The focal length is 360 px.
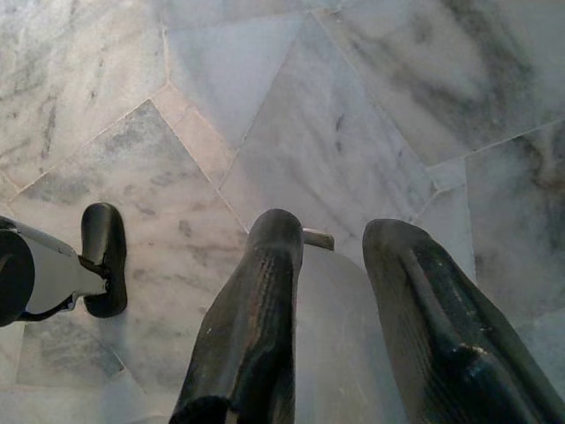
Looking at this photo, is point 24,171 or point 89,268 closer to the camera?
point 89,268

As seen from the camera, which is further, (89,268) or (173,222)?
(173,222)

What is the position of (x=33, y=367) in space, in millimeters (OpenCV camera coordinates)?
(-451, 286, 645)

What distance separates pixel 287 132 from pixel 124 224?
340 mm

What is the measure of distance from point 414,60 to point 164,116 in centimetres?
46.4

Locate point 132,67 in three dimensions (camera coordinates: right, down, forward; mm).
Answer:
(-270, -258, 639)

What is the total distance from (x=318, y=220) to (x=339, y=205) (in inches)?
1.87

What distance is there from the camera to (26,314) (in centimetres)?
37.4

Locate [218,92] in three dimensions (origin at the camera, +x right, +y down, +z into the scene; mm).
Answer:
(-115, -212, 641)

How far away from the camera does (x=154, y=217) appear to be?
647 mm

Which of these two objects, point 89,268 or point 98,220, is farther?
point 98,220

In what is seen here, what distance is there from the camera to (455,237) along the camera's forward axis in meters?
0.658

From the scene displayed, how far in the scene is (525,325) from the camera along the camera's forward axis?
0.669 metres

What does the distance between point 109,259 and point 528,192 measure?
0.770 metres

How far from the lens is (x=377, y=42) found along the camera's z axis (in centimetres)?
64.1

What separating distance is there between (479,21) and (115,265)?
2.593 ft

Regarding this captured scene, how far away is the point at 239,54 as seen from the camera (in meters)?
0.639

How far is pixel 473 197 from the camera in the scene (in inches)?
25.85

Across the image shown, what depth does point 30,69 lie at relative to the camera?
0.639 m

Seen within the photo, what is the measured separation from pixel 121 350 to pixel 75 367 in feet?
0.287

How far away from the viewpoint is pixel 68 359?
0.646 m
